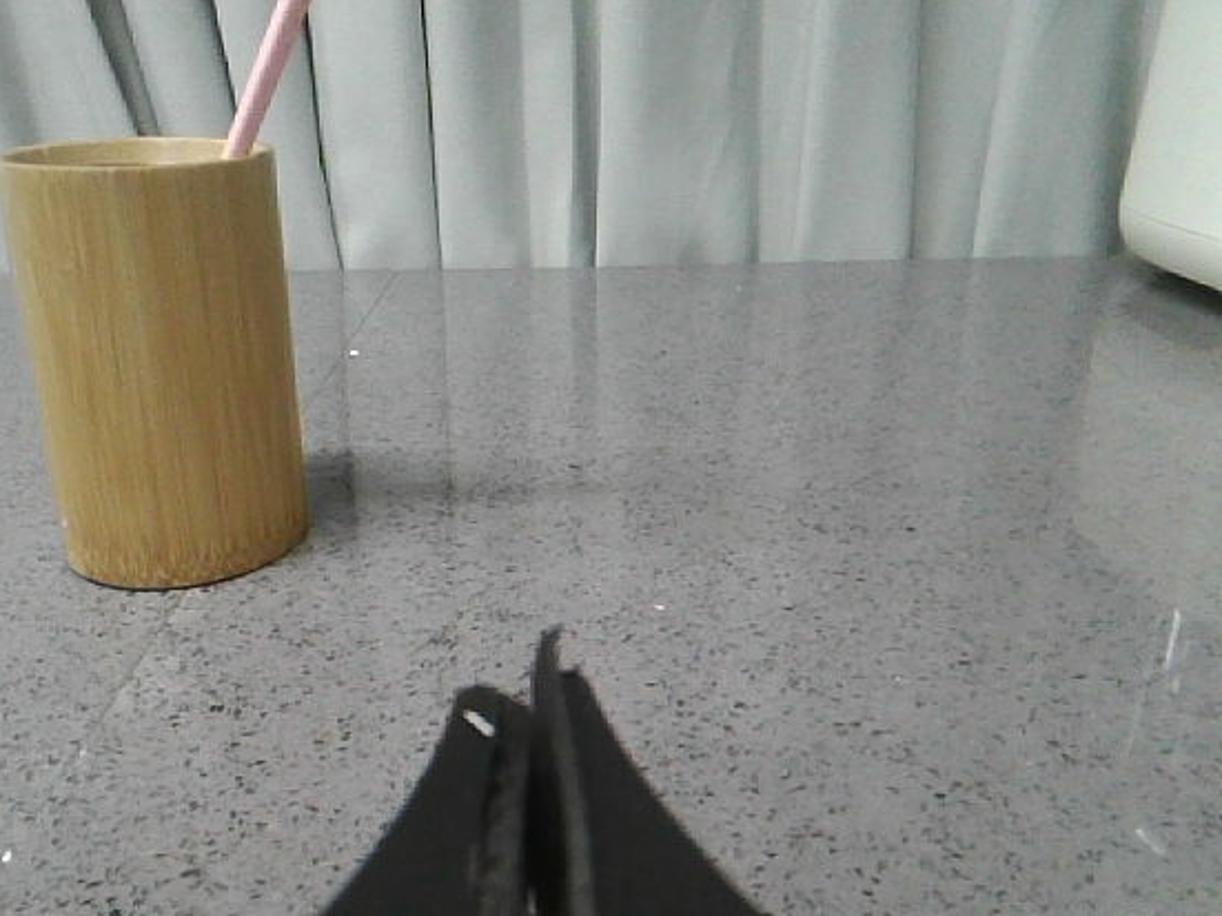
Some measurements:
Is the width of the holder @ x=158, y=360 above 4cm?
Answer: yes
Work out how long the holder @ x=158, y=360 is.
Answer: About 151mm.
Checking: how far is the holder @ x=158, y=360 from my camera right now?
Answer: The holder @ x=158, y=360 sits about 318mm away.
